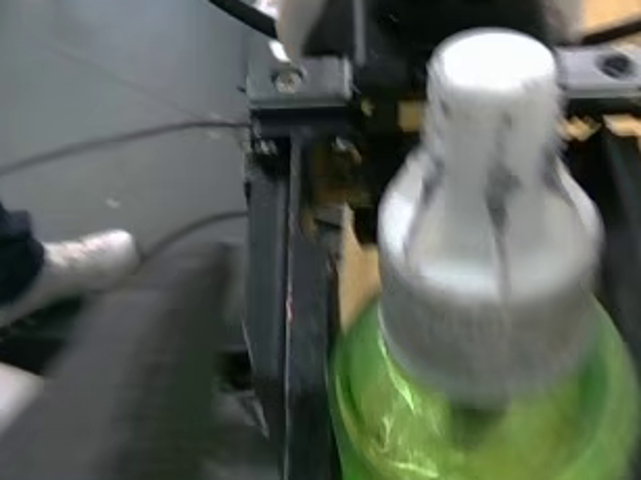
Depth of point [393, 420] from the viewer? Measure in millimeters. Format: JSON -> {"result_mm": 112}
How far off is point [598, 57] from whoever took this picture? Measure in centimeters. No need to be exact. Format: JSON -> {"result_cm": 15}
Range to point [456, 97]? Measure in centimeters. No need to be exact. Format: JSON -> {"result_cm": 8}
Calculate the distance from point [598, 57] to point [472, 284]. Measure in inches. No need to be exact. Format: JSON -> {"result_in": 3}
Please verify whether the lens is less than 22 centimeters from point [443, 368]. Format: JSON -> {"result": true}
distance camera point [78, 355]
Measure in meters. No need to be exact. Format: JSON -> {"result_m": 0.08}
